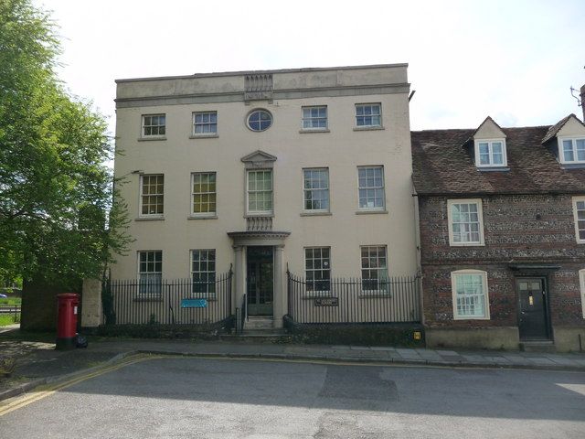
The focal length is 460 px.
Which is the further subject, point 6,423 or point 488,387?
point 488,387

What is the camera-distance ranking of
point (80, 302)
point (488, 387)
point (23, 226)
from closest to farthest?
point (488, 387) < point (23, 226) < point (80, 302)

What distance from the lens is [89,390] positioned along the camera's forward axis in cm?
920

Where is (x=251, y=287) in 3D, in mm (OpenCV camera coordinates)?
(-1634, 2735, 18641)

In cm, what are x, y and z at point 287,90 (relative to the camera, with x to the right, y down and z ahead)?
(-21, -534, 1917)

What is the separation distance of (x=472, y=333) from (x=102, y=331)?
43.2 ft

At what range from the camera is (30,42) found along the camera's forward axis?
44.2 ft

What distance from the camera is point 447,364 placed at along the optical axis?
1324 centimetres

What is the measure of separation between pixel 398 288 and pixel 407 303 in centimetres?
62

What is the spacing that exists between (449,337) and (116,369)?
11.0 metres

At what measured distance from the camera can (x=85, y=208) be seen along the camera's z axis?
1572 cm

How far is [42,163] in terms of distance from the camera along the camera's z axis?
13.0 m

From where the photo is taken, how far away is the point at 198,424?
7.21 meters

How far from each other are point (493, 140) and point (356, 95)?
5.81m

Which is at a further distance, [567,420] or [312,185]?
[312,185]

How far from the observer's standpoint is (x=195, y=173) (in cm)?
1927

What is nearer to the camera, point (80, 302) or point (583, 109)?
point (80, 302)

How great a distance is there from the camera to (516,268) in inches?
649

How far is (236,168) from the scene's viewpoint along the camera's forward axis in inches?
749

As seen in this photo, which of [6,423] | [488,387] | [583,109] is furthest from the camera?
[583,109]

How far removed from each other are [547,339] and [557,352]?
0.56 metres

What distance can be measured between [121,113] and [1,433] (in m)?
15.5

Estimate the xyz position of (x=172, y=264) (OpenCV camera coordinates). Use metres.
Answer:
(-4.84, 1.82, 18.69)
